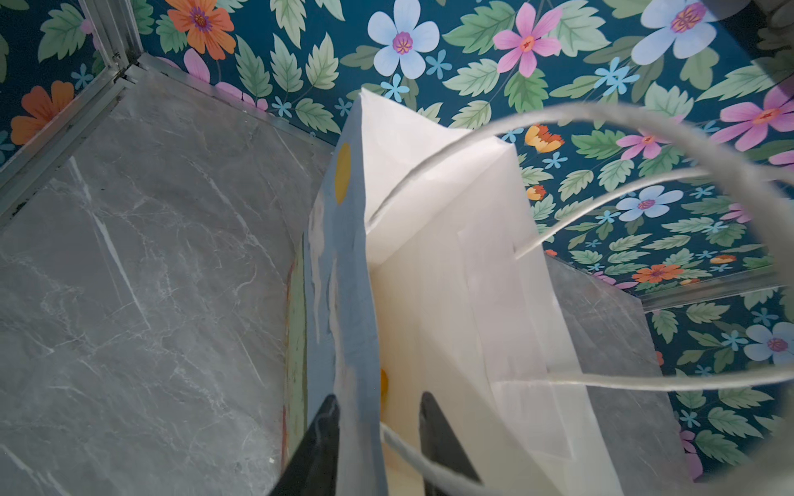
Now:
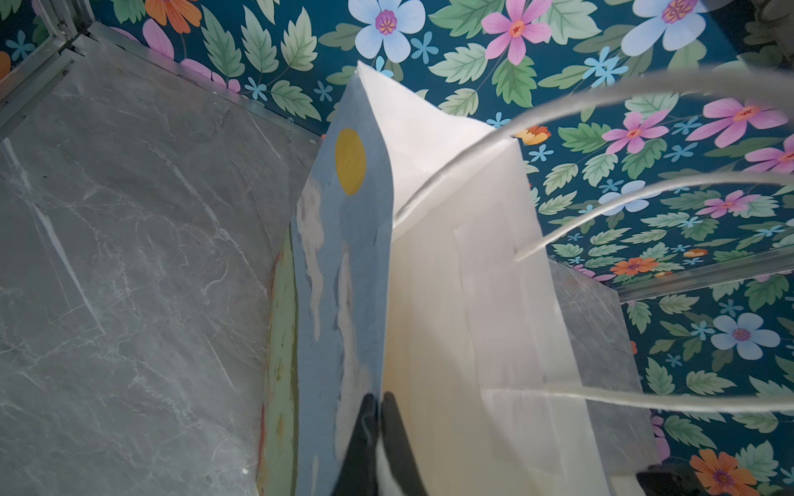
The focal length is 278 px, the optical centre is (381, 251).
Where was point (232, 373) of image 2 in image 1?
[260, 368]
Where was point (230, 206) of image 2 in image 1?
[258, 214]
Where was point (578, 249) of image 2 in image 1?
[597, 255]
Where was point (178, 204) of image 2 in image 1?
[213, 212]
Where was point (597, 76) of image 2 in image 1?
[608, 85]
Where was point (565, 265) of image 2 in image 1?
[584, 273]
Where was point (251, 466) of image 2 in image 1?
[277, 456]
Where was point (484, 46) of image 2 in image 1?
[496, 61]
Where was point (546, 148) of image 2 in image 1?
[560, 155]
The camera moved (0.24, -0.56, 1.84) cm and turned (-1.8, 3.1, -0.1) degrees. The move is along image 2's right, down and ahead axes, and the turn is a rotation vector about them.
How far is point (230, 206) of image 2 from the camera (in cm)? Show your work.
Match in image 1: (258, 214)
Lens distortion: small
Without the rotation = (258, 214) rotated by (1.8, -3.1, 0.1) degrees = (239, 204)
Shift in x = 239 − 230 = 9 px, too small to triangulate
Depth ≈ 34.5 cm
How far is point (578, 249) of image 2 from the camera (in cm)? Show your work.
Match in image 1: (597, 255)
Lens distortion: small
Without the rotation = (597, 255) rotated by (1.8, -3.1, 0.1) degrees = (574, 247)
Shift in x = 574 − 578 = -4 px, too small to triangulate
Depth ≈ 63.7 cm
